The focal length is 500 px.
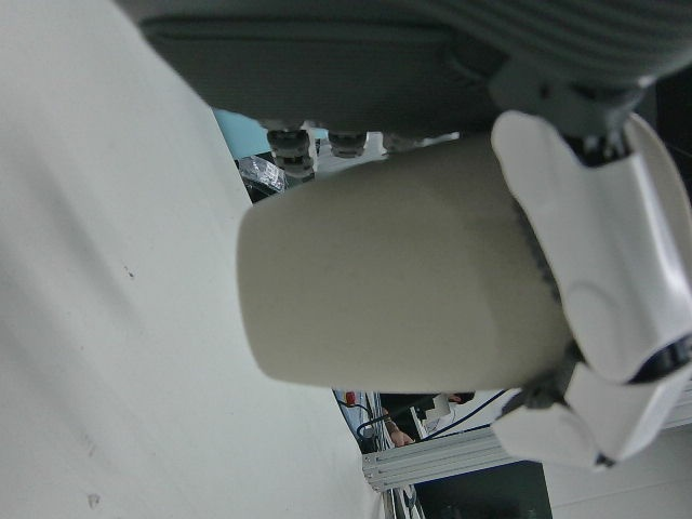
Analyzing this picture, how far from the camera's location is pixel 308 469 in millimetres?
572

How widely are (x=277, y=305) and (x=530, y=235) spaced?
6.1 cm

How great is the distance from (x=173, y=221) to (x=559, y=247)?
1.240 ft

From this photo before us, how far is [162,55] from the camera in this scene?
8.1 cm

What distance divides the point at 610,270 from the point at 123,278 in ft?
1.017

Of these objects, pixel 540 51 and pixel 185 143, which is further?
pixel 185 143

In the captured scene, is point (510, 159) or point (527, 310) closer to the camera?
point (510, 159)

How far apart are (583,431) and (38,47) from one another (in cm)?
35.0

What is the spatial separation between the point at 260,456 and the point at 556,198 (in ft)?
1.430

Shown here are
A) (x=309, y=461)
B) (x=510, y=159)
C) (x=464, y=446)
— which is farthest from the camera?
(x=464, y=446)

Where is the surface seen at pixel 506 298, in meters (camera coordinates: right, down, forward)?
(0.033, 0.009, 0.103)

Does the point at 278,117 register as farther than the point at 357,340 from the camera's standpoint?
No

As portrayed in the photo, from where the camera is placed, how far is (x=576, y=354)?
9.1cm

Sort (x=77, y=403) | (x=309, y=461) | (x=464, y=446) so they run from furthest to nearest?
1. (x=464, y=446)
2. (x=309, y=461)
3. (x=77, y=403)

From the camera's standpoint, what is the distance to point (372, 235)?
0.373ft

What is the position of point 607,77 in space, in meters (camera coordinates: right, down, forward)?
(0.033, -0.023, 0.063)

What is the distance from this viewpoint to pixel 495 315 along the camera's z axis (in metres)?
0.104

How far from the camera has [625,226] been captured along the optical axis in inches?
2.82

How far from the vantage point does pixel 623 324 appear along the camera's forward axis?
0.075 meters

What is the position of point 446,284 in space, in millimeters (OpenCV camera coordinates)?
(21, 6, 106)

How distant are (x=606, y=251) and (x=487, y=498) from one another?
1371 millimetres

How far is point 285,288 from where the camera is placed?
0.121 meters

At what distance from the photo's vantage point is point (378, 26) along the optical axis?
7.3 centimetres
